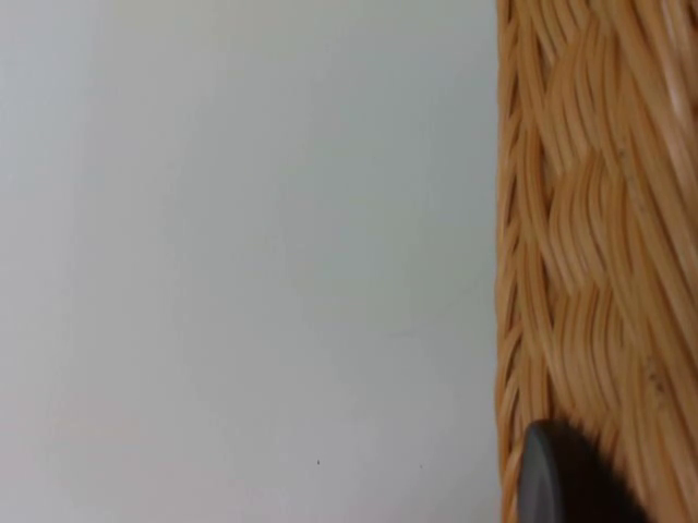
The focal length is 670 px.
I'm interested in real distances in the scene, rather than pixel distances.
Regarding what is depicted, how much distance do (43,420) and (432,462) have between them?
0.122 meters

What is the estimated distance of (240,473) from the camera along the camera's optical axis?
0.674ft

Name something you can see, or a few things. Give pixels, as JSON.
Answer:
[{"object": "woven wall", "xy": [594, 251]}]

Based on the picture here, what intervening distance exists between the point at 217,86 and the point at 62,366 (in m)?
0.098

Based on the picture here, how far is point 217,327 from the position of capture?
207 millimetres

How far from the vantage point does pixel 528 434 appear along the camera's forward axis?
0.375 feet

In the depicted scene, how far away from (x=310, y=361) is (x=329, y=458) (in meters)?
0.032

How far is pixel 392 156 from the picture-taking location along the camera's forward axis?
9.25 inches

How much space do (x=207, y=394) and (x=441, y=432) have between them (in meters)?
0.081

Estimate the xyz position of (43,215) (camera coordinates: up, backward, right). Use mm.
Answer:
(17, -193, -88)

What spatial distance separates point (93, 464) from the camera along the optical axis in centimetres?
19.1

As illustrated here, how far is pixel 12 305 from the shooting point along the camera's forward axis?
0.187 metres

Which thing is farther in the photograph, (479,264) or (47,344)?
(479,264)

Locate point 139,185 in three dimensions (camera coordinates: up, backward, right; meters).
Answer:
(0.027, -0.204, -0.065)

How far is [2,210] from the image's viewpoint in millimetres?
189

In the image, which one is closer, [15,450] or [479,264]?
[15,450]

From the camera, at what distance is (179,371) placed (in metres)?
0.202
